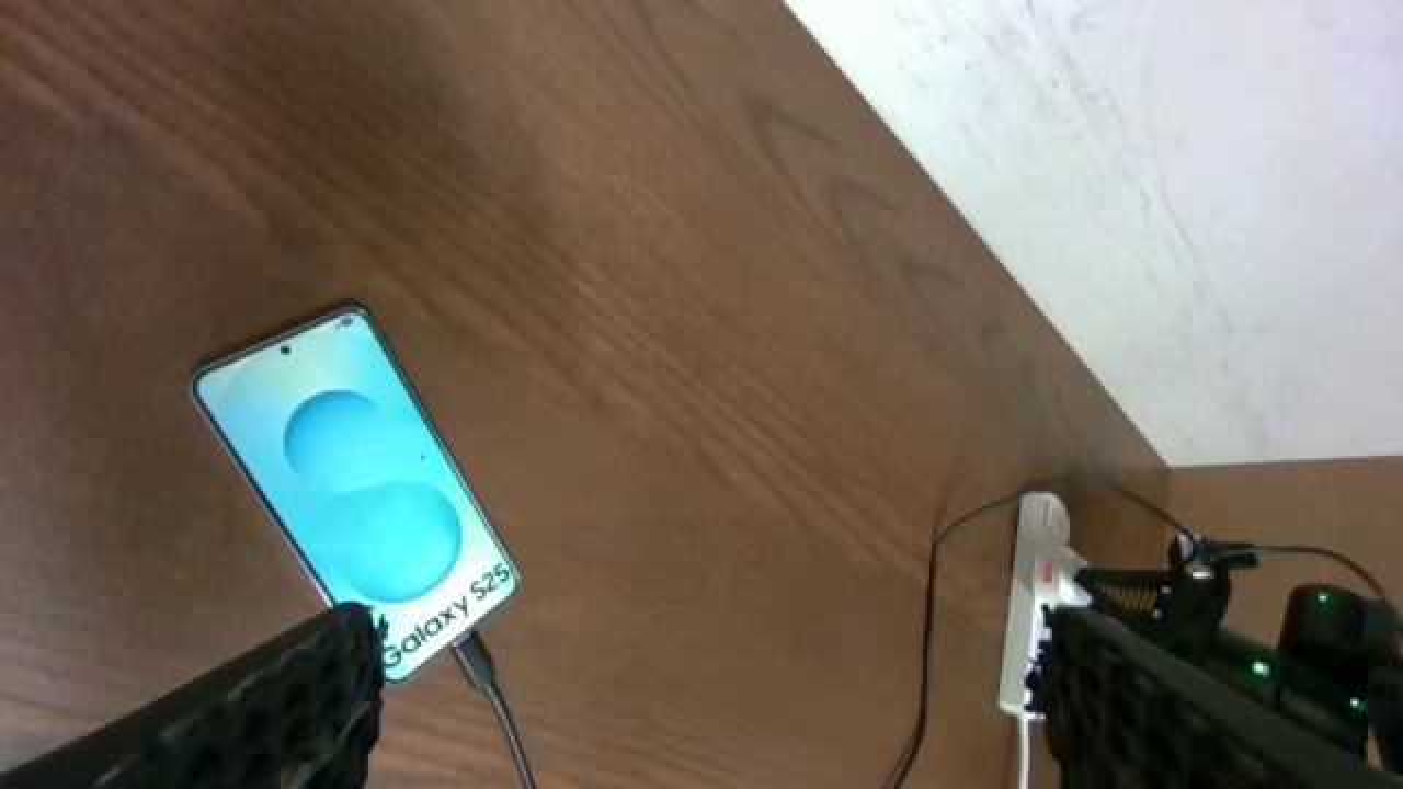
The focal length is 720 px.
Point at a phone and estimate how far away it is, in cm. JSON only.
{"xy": [310, 404], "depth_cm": 27.5}
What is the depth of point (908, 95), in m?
0.573
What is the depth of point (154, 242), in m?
0.254
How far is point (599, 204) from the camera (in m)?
0.390
